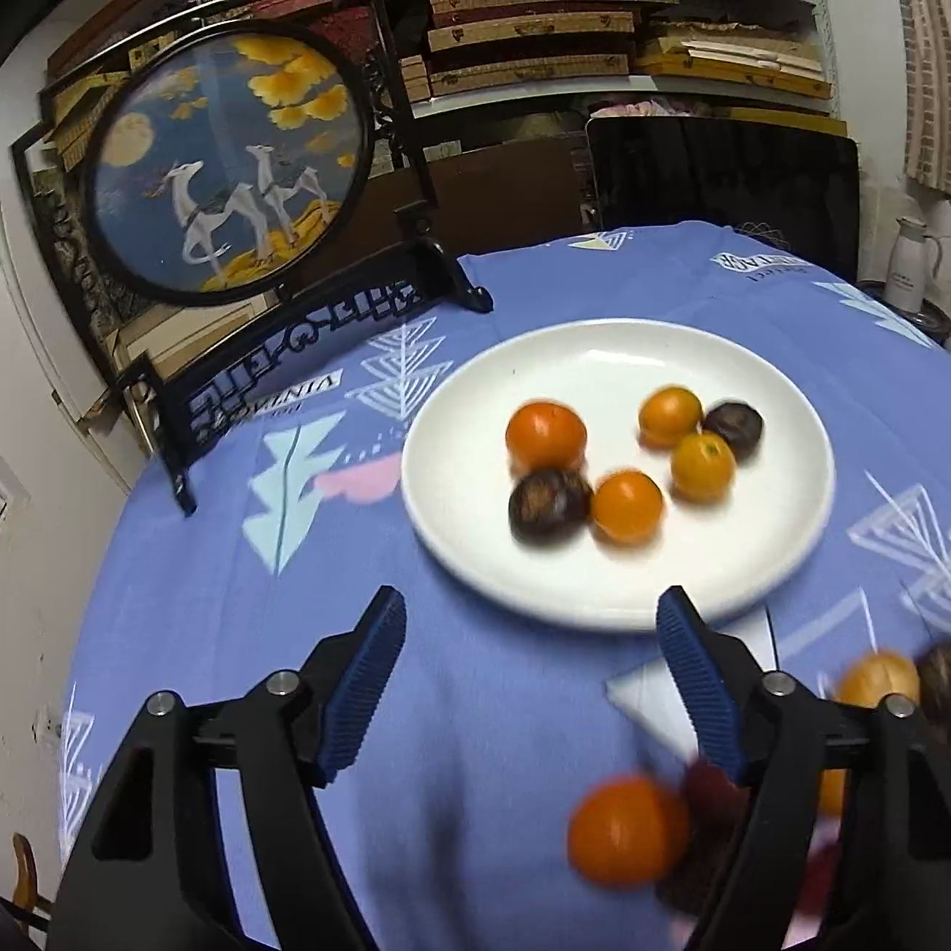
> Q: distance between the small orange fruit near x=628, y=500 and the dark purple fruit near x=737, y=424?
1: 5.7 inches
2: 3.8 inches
2
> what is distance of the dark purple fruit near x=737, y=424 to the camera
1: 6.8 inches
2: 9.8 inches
2
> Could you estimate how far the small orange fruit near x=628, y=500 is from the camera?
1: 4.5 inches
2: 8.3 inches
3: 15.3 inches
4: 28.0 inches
2
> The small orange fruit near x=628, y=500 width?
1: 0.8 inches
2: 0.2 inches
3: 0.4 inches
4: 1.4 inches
4
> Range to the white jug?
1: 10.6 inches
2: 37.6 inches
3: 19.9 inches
2
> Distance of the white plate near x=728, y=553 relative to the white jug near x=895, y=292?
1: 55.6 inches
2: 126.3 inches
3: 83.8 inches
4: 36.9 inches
1
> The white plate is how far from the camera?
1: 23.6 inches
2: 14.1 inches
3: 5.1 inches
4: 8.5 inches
4
